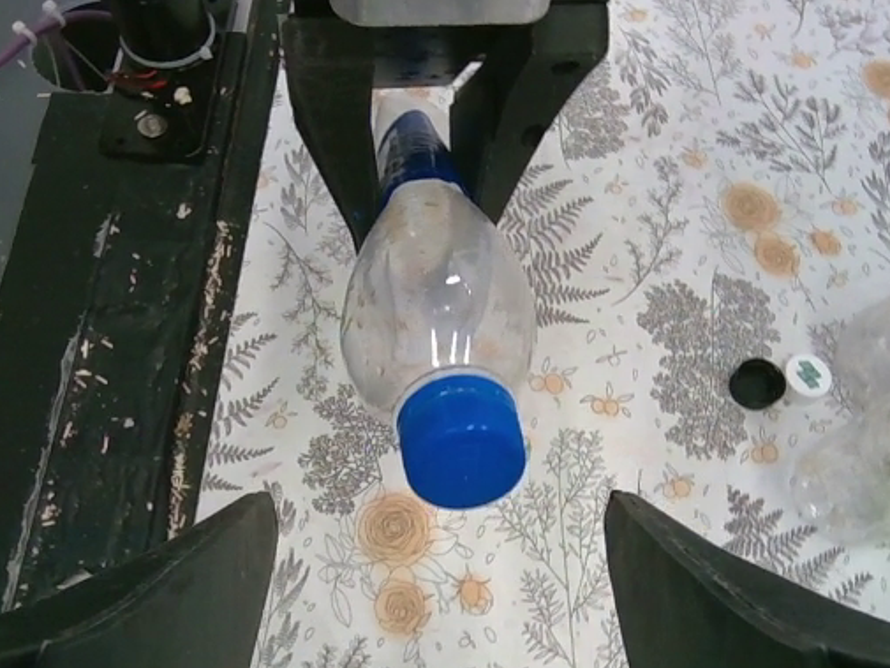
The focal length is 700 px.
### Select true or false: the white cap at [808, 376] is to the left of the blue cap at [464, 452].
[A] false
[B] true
A

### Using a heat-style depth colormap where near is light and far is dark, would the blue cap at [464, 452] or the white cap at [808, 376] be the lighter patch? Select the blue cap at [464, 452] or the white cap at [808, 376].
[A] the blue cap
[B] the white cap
A

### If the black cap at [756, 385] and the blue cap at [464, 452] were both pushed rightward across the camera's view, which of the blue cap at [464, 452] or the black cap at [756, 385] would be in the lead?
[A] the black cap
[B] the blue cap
A

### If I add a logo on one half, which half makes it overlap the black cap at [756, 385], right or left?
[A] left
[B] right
B

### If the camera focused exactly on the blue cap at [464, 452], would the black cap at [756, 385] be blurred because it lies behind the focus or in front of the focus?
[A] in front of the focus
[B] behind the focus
B

